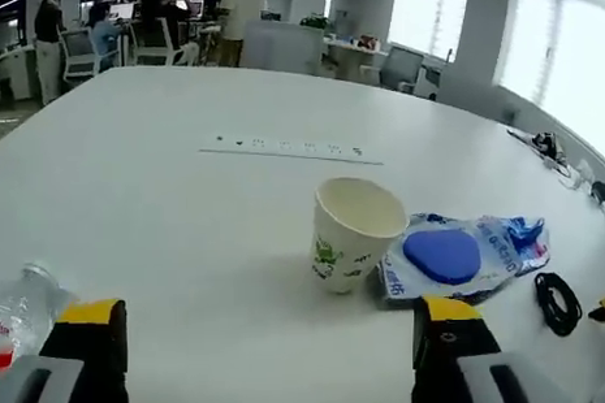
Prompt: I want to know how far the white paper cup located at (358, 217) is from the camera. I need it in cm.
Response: 21.6

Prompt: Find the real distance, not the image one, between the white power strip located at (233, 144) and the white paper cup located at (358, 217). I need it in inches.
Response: 9.8

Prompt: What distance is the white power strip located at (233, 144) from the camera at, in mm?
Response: 413

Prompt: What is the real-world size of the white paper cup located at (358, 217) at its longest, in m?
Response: 0.086

